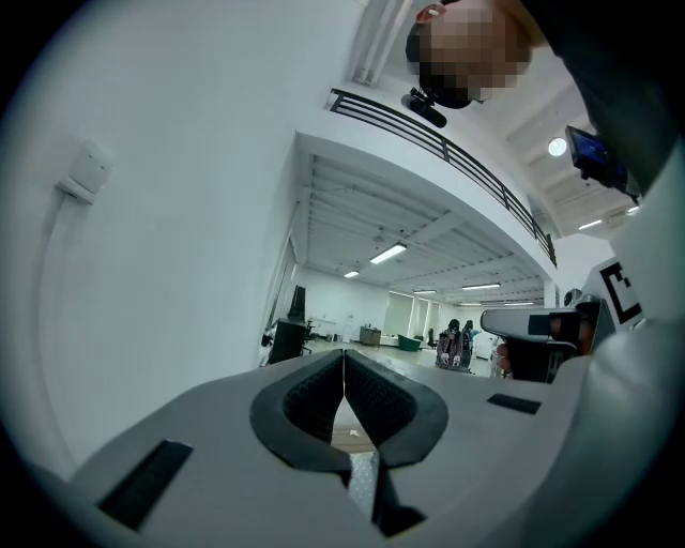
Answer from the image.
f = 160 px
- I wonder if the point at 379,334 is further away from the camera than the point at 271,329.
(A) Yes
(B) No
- A
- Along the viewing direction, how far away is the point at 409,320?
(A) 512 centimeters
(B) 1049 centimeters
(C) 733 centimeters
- C
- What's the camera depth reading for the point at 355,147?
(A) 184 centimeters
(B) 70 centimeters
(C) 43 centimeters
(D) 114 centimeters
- D
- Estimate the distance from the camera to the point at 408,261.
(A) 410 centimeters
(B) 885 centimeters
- A
